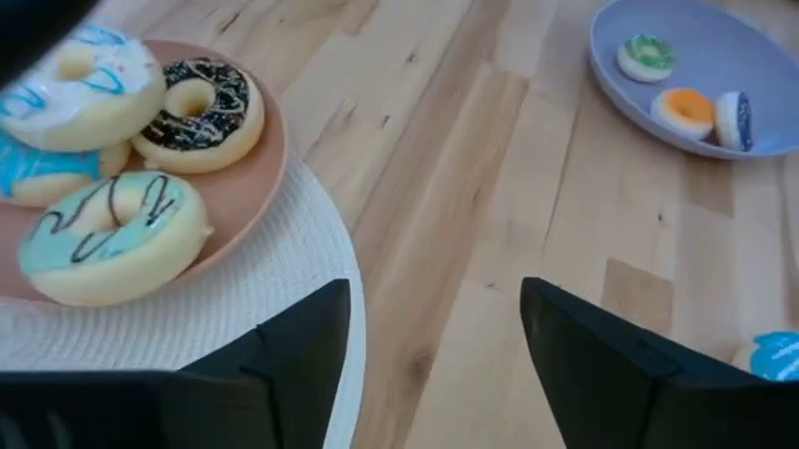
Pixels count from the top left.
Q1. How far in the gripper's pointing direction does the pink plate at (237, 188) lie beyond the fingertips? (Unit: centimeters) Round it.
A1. ~15 centimetres

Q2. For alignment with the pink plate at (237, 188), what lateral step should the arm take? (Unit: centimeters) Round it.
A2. left 11 centimetres

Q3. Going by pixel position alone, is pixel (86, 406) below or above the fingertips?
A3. below

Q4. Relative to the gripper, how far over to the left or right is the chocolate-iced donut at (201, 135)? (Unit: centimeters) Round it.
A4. left 13 centimetres

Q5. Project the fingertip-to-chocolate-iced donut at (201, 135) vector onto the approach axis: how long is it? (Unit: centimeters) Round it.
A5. ~14 centimetres

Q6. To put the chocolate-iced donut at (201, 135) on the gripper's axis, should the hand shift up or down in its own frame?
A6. up

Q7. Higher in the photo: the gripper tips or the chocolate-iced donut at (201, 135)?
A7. the chocolate-iced donut at (201, 135)

